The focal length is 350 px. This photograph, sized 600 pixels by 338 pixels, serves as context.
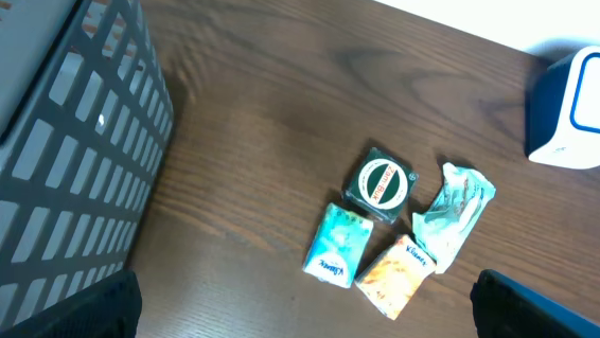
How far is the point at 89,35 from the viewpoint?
176 millimetres

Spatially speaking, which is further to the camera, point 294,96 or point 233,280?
point 294,96

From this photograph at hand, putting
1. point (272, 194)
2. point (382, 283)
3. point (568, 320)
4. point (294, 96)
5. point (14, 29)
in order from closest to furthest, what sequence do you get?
point (568, 320), point (14, 29), point (382, 283), point (272, 194), point (294, 96)

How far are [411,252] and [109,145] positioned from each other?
0.293 meters

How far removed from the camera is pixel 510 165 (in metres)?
0.425

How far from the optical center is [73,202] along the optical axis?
191 millimetres

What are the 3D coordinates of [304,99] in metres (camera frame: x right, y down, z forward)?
(0.006, -0.085, 0.420)

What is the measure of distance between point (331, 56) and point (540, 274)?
36.3 cm

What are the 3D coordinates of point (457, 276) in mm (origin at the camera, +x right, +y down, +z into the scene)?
(180, 122, 389)

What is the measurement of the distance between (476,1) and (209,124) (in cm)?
35.5

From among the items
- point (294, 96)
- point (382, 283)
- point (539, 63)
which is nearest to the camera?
point (382, 283)

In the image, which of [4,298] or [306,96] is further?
[306,96]

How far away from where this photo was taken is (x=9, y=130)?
12.8 cm

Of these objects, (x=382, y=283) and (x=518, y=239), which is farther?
(x=518, y=239)

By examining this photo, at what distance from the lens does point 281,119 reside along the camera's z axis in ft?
1.349

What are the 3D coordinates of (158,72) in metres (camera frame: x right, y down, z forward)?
(-0.113, -0.077, 0.274)

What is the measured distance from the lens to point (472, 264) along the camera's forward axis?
39.3cm

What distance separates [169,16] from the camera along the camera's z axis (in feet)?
1.406

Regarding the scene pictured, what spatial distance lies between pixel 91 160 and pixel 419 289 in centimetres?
34.3

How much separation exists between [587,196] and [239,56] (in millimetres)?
471

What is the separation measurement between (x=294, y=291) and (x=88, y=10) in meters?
0.307

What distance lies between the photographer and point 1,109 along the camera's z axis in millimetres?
120

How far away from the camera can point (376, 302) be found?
1.143 ft
